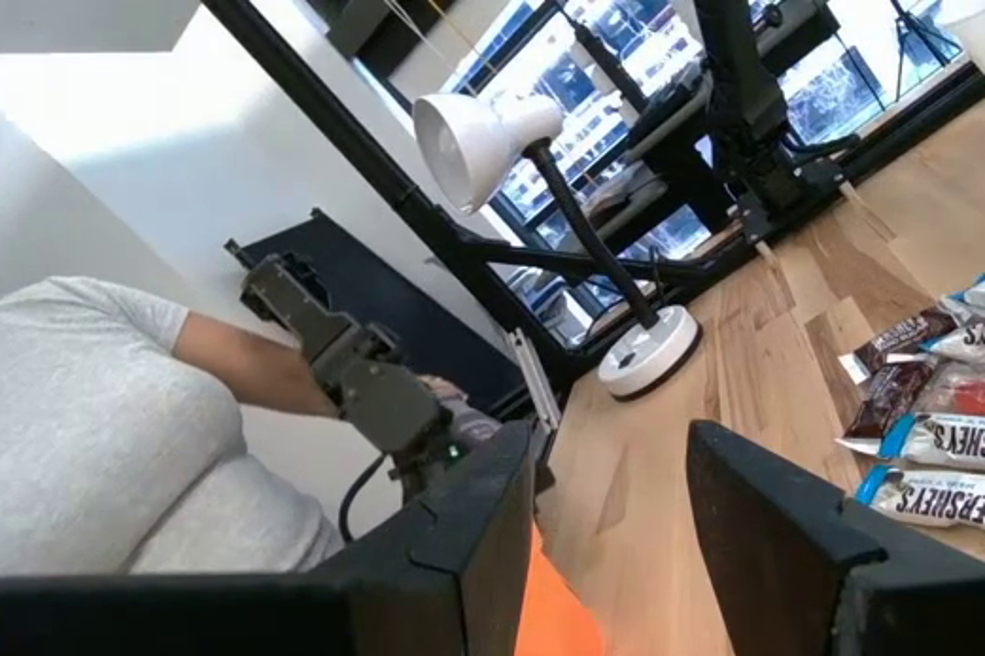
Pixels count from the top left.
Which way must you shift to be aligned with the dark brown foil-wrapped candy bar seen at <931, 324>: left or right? right
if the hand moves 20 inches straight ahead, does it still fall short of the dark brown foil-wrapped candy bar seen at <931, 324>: nope
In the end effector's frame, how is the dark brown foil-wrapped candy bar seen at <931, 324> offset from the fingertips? right 8.5 inches, down 2.6 inches, forward 10.4 inches
